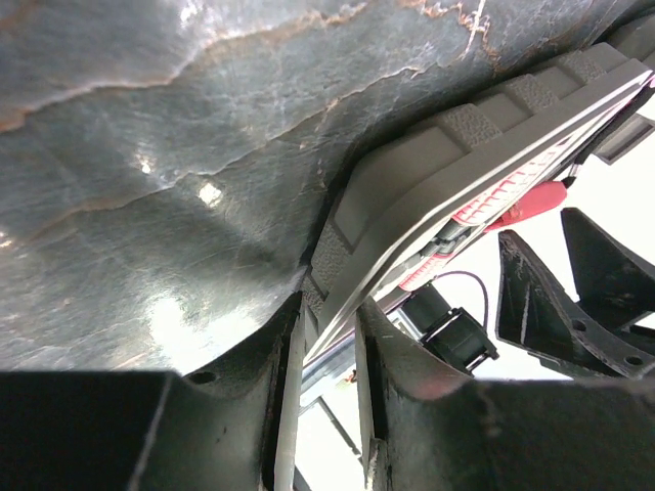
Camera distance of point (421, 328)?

60 cm or so.

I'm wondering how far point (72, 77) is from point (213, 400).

Best guess: 4 cm.

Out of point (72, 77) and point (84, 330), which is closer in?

Point (72, 77) is closer to the camera.

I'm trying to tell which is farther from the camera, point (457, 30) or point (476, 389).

Point (457, 30).

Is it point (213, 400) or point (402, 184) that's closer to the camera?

Looks like point (213, 400).

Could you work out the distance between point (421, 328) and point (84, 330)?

Estimated: 56 cm.

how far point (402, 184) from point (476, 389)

~6 cm

